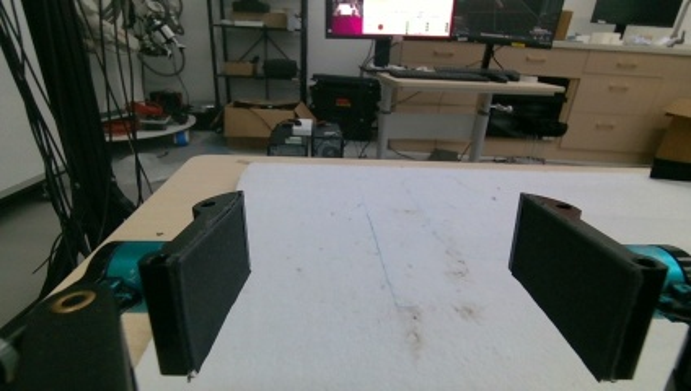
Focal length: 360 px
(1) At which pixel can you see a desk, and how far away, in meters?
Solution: [455, 85], 1.49m
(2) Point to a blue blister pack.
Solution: not in the image
